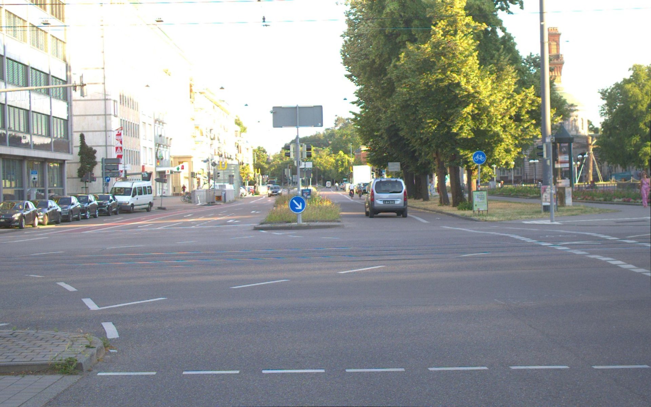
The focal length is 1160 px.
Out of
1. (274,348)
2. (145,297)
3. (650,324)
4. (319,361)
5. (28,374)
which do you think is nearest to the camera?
(28,374)

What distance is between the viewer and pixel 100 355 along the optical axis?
10.3 metres

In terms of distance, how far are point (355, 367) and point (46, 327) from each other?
480 centimetres

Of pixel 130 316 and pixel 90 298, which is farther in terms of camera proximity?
pixel 90 298

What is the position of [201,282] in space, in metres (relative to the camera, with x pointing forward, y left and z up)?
(18.36, 1.92, -1.31)

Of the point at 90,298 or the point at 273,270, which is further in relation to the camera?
the point at 273,270

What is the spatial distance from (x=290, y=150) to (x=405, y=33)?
30205 mm

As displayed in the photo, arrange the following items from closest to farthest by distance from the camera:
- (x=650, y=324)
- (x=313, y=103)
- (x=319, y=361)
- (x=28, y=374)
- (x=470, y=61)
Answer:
1. (x=28, y=374)
2. (x=319, y=361)
3. (x=650, y=324)
4. (x=313, y=103)
5. (x=470, y=61)

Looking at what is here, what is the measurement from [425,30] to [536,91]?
31.9ft

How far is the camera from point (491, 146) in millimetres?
59866

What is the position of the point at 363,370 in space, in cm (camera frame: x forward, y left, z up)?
(997, -34, -146)

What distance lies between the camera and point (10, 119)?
78858 millimetres

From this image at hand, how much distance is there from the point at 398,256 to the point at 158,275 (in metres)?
5.67

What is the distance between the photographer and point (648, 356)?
10695 millimetres

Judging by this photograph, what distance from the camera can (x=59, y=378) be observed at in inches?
379

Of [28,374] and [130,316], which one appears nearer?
[28,374]

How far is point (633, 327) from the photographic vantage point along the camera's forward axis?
12760mm

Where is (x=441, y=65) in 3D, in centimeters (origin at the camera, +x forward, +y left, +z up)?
(6032, -612, 690)

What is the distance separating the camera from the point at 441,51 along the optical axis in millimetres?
59554

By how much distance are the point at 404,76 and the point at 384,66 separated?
34.2 ft

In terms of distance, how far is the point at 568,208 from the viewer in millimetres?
52764

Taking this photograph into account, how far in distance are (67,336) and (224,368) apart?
206cm

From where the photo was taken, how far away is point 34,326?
1346cm
